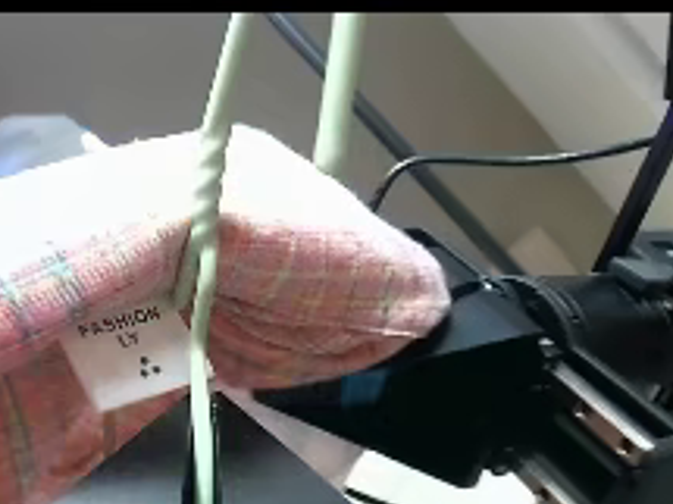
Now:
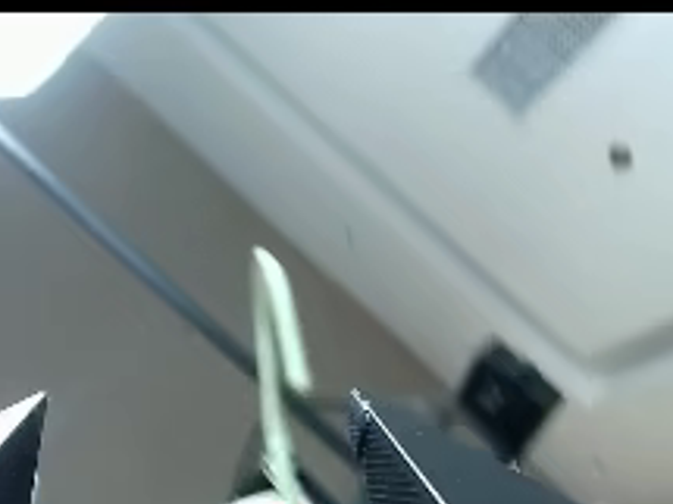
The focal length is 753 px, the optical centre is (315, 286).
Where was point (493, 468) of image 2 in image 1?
on the gripper
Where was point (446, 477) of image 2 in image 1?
on the gripper
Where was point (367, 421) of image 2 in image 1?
on the gripper
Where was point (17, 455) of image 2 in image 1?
on the gripper
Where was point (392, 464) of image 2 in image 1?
on the gripper
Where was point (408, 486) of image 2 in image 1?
on the gripper
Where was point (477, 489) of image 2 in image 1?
on the gripper
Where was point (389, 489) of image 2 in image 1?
on the gripper
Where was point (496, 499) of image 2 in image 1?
on the gripper
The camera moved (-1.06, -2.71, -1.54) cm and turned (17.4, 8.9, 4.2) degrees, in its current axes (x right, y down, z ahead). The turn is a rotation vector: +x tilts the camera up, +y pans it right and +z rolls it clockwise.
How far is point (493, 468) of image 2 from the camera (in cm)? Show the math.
In image 1: it moves with the camera, so can't triangulate
Depth ≈ 12.4 cm
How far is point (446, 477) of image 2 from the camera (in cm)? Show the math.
In image 1: it moves with the camera, so can't triangulate
Depth ≈ 11.9 cm
